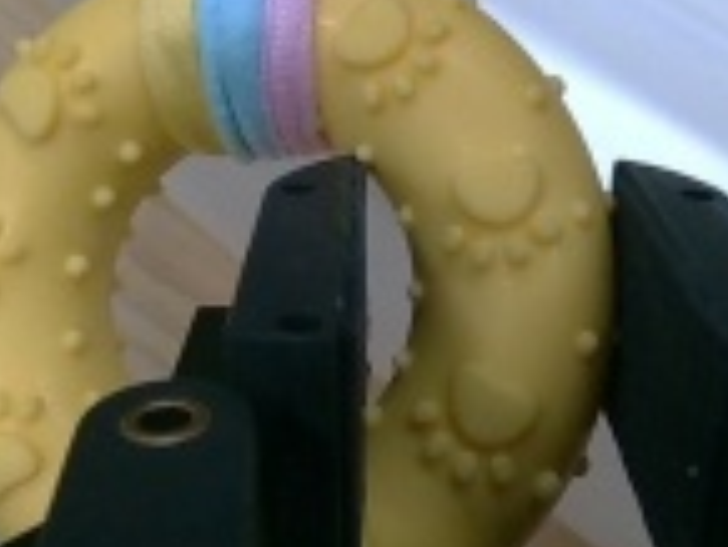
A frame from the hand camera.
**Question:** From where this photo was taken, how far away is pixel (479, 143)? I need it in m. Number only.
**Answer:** 0.092

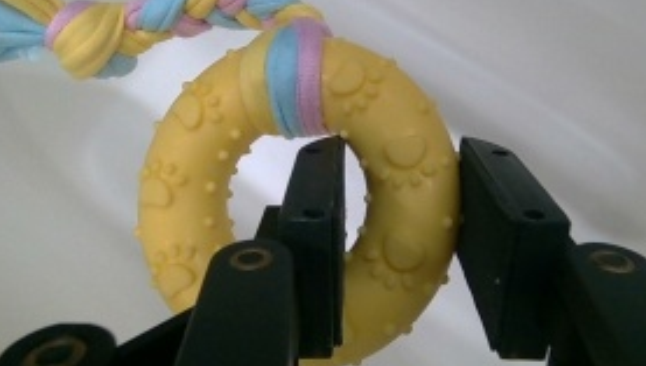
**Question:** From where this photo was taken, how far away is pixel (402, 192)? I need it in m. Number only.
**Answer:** 0.092

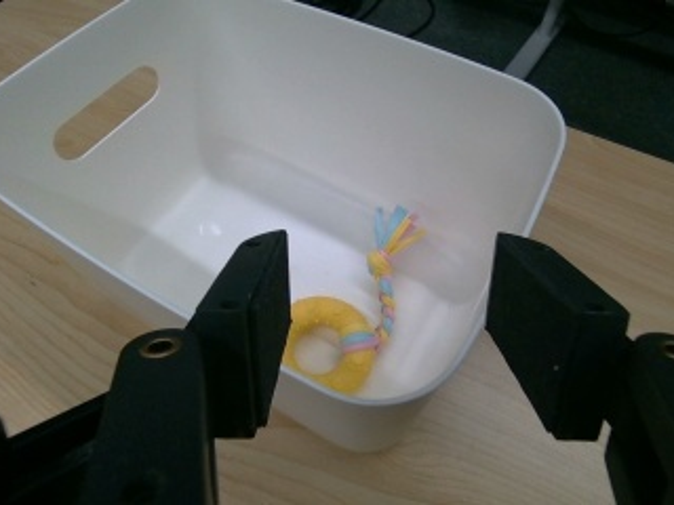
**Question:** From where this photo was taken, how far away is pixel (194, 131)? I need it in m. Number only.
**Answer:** 0.362

